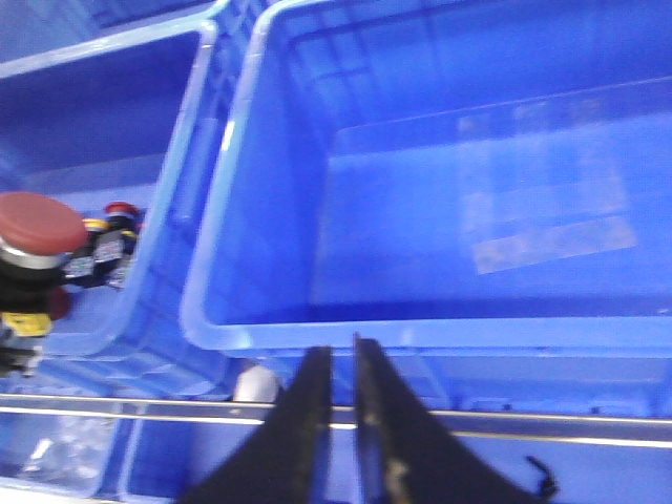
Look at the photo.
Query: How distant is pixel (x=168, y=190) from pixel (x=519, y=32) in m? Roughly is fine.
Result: Around 0.33 metres.
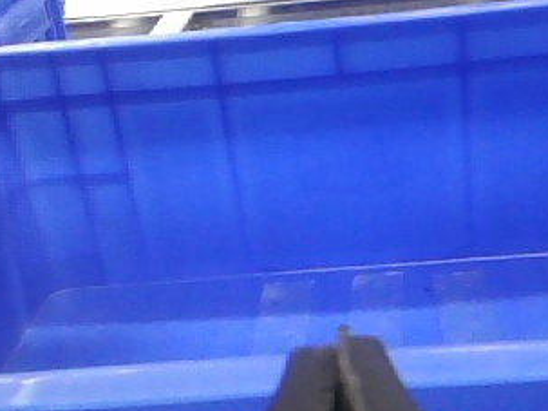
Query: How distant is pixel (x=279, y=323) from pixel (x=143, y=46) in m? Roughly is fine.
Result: Around 0.18 metres.
